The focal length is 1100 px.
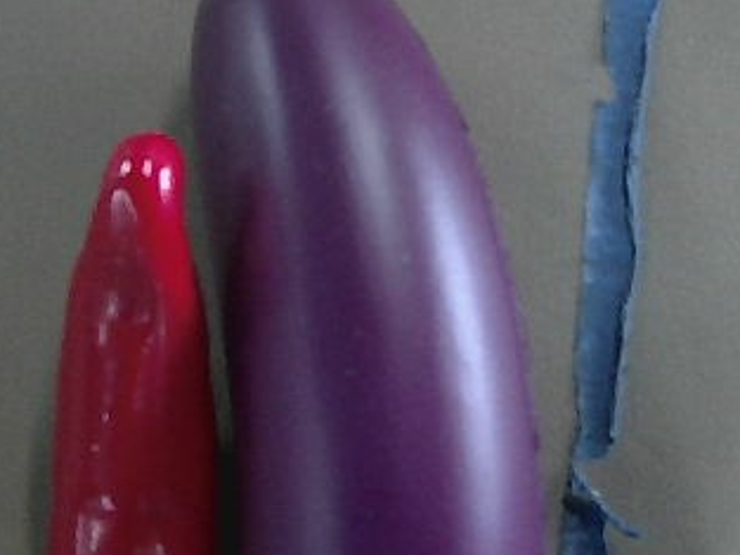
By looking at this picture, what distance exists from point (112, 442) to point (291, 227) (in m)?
0.040

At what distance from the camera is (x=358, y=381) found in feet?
0.449

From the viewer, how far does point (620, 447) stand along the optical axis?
0.177 meters

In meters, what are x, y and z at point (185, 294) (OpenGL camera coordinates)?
(-0.026, -0.002, -0.155)

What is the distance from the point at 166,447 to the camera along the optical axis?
154 millimetres

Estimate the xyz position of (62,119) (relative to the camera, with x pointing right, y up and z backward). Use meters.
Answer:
(-0.053, 0.027, -0.187)

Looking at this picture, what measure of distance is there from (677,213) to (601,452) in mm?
40

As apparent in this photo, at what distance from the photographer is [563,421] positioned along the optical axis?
0.584 ft

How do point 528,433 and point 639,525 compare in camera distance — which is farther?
point 639,525

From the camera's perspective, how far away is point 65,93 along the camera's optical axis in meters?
0.187

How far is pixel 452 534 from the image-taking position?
0.134 metres

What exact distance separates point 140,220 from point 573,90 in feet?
0.250

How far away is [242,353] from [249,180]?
2.4 cm

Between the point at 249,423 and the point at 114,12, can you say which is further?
the point at 114,12

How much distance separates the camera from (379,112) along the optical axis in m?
0.145

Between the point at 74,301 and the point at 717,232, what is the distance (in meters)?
0.102

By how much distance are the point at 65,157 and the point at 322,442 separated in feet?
0.257

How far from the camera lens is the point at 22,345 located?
18.4cm

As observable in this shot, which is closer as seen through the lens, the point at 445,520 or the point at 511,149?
the point at 445,520

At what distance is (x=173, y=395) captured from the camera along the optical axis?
154 millimetres

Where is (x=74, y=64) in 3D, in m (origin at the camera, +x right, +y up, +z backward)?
(-0.051, 0.037, -0.188)
